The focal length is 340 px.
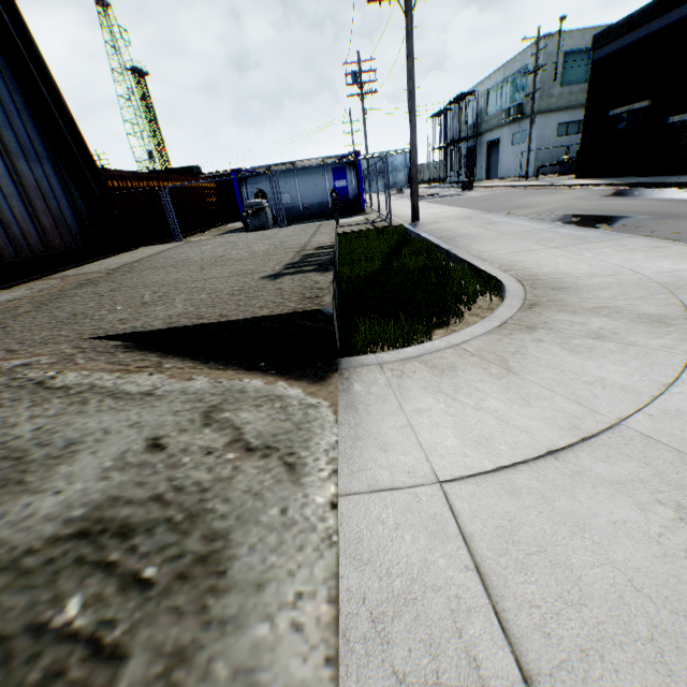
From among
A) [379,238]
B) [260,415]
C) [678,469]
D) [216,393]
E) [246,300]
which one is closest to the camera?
[678,469]

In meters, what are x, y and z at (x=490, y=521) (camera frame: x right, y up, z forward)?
(0.64, -0.78, 1.50)

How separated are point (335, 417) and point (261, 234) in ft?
27.2

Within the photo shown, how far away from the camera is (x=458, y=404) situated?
7.50 feet

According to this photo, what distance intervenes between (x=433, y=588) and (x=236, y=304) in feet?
9.19

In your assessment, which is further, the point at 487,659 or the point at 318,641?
the point at 318,641

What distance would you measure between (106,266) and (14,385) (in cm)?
612

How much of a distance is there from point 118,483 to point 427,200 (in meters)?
26.2

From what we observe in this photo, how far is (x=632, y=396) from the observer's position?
84.0 inches

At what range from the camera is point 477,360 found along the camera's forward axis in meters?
2.78

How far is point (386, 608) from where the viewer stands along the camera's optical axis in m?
1.25

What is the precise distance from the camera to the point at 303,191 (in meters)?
18.6

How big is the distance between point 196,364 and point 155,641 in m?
1.92

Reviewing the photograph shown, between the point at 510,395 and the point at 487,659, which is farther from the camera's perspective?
the point at 510,395

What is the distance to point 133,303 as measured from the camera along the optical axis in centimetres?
394

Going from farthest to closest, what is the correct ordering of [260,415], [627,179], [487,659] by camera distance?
[627,179] > [260,415] > [487,659]

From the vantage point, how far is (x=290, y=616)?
4.03 feet

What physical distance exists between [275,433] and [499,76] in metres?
44.4

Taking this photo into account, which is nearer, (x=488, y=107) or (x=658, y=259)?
(x=658, y=259)

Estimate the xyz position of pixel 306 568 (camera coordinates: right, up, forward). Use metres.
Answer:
(-0.15, -0.91, 1.39)

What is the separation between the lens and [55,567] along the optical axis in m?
1.30

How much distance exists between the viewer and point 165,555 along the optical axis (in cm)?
138

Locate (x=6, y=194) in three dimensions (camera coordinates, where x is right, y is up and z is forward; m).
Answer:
(-6.62, 2.93, 6.76)
